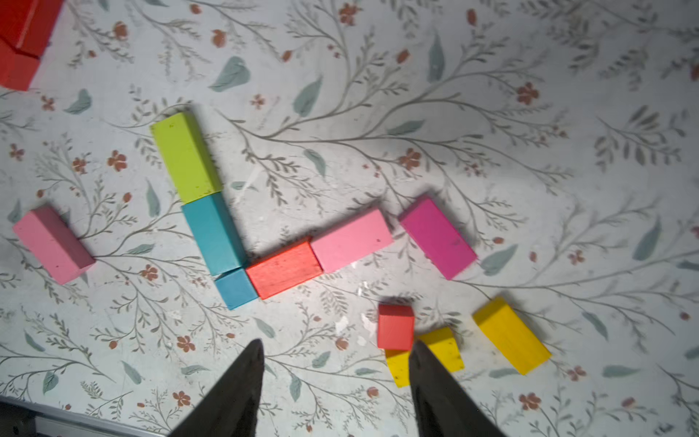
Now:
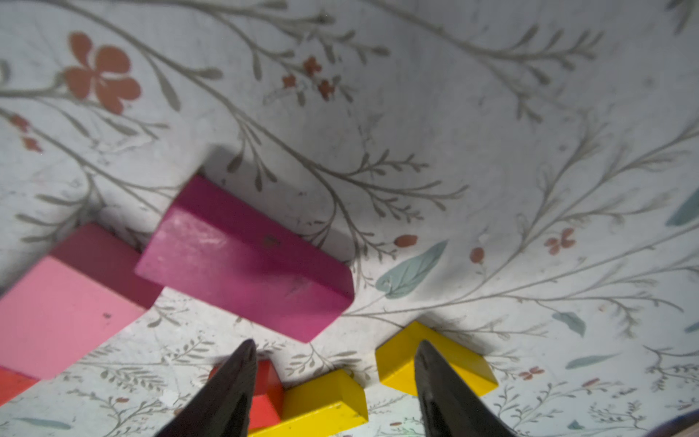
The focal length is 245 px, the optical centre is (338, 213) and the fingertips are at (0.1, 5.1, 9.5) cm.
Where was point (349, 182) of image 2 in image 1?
[478, 207]
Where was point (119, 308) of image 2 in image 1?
[384, 239]
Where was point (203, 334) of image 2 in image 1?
[386, 276]
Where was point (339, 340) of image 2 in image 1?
[452, 300]
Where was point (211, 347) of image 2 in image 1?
[385, 288]
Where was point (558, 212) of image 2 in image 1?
[572, 239]
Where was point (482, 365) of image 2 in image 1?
[541, 350]
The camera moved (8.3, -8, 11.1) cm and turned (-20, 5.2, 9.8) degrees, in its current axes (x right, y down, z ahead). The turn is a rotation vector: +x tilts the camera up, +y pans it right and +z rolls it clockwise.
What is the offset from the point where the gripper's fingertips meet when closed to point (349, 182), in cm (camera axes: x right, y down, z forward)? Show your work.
Match in image 1: (478, 207)
Lens distortion: small
With the camera's turn undone = (478, 207) rotated by (20, -5.2, -9.8) degrees = (450, 96)
Shift in x = 450 - 349 = 101 px
Pixels from centre = 450 - 338 = 112 px
Depth = (focal length * move right - pixels from centre * move ahead) / shift = (245 * 8.3 - 112 * 11.1) / 101 = (2033.5 - 1243.2) / 101 = 790.3 / 101 = 7.8 cm
Right of the camera = (x - centre x) * depth / focal length = (349 - 338) * 7.8 / 245 = 0.4 cm
Down from the camera = (y - centre y) * depth / focal length = (182 - 213) * 7.8 / 245 = -1.0 cm
From the fingertips = (right, down, depth) - fingertips = (0.4, -1.0, 7.8) - (0.1, 5.1, 9.5) = (0.3, -6.1, -1.7) cm
Between the fingers? no
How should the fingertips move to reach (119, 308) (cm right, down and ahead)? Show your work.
Match in image 1: (384, 239)
Lens distortion: small
With the camera's turn undone = (384, 239) rotated by (20, -5.2, -9.8) degrees = (359, 146)
Shift in x = 359 - 119 = 240 px
Pixels from centre = 359 - 338 = 21 px
Depth = (focal length * move right - pixels from centre * move ahead) / shift = (245 * 8.3 - 21 * 11.1) / 240 = (2033.5 - 233.1) / 240 = 1800.4 / 240 = 7.5 cm
Right of the camera ≈ -6.7 cm
Down from the camera ≈ 2.7 cm
From the fingertips = (right, down, depth) - fingertips = (-6.7, 2.7, 7.5) - (0.1, 5.1, 9.5) = (-6.8, -2.4, -2.0) cm
Between the fingers? no
